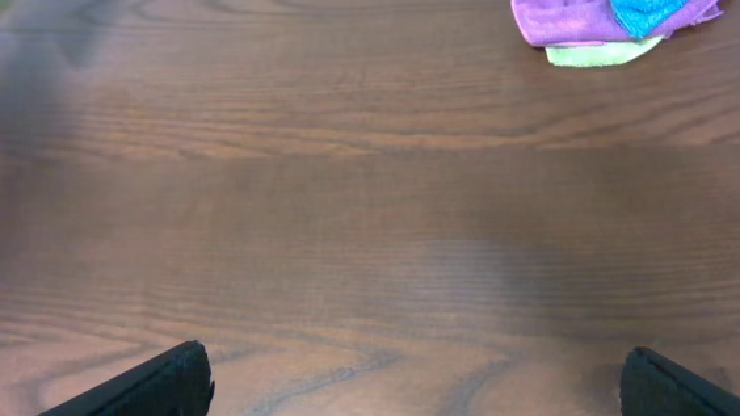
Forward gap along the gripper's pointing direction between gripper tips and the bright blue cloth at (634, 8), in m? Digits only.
0.336
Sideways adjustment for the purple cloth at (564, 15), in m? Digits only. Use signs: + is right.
0.139
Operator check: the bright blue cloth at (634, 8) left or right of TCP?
right
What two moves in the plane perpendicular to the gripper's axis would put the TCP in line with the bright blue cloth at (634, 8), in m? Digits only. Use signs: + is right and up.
0.190, 0.088
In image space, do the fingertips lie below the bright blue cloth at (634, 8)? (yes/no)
Yes
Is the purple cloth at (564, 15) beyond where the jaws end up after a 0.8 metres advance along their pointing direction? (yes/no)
No
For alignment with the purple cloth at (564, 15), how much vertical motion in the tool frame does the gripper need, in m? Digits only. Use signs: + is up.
0.083
